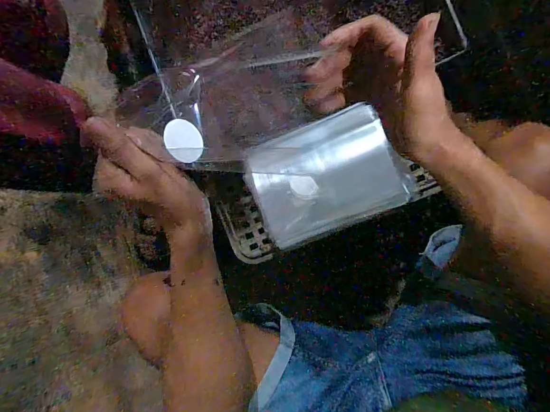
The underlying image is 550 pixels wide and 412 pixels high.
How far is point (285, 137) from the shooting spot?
0.530m

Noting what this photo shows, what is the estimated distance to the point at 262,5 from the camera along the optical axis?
0.539 m

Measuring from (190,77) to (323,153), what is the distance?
0.247 m

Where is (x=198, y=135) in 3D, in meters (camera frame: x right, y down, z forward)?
(-0.066, -0.060, 0.285)

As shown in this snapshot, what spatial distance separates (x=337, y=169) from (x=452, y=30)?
0.255m

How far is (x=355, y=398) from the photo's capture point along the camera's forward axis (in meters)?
0.416

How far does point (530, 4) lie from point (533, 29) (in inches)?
1.05

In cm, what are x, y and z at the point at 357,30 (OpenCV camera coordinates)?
(6.7, -14.2, 26.8)

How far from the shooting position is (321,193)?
1.651ft

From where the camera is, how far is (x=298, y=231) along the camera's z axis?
20.04 inches

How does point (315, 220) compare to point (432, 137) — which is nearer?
point (432, 137)

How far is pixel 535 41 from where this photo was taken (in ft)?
1.262

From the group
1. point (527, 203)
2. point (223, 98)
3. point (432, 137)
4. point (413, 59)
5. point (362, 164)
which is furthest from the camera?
point (223, 98)

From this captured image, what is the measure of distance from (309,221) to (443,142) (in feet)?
0.851

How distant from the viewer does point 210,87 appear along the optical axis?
543 millimetres

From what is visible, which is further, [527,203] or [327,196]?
[327,196]

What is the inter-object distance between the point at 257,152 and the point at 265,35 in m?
0.198

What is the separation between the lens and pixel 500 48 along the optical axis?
1.386ft

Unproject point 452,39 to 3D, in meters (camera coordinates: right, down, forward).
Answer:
(0.256, -0.240, 0.477)

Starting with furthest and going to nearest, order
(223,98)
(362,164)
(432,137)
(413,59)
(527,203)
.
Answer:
(223,98) → (362,164) → (527,203) → (432,137) → (413,59)

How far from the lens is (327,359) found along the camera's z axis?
0.450 meters

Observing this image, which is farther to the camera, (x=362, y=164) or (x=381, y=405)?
(x=362, y=164)

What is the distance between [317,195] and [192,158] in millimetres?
260
